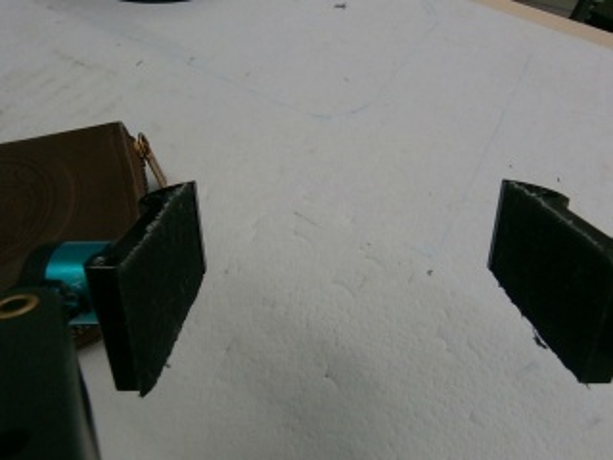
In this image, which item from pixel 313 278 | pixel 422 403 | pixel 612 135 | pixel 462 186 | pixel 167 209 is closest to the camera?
pixel 167 209

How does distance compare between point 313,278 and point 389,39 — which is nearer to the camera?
point 313,278

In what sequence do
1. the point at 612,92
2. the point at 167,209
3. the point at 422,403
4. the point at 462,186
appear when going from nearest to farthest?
the point at 167,209 < the point at 422,403 < the point at 462,186 < the point at 612,92

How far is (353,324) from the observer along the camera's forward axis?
6.43 inches

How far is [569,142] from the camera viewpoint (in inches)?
9.28

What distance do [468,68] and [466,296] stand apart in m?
0.174

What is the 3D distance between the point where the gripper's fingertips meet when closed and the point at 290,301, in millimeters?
62

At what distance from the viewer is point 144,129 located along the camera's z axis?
0.221m

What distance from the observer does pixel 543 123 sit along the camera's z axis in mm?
245

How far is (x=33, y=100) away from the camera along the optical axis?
230 mm

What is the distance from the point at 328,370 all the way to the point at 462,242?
87mm

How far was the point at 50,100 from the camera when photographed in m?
0.231

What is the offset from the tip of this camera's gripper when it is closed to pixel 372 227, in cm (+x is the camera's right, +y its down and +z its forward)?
(2.0, -0.8, 8.0)

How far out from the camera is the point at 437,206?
0.202 m

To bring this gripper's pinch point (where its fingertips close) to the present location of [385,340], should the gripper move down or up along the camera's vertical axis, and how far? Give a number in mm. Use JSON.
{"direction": "down", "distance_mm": 36}

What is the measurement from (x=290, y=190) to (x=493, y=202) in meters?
0.101

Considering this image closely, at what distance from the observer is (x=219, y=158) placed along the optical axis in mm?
212

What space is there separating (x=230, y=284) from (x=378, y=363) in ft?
0.216

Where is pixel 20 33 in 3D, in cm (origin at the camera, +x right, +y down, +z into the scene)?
(-18.3, -12.6, 26.7)

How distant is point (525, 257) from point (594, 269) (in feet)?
0.068

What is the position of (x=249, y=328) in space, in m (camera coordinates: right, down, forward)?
(-0.022, 0.038, 0.160)

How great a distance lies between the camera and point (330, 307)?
167 mm

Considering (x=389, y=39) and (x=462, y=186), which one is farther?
(x=389, y=39)

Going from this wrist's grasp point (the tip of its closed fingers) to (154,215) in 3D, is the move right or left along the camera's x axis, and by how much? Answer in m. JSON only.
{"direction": "left", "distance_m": 0.043}

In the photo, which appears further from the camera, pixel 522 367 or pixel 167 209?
pixel 522 367

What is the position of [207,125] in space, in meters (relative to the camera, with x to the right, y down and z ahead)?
(-0.053, -0.057, 0.226)
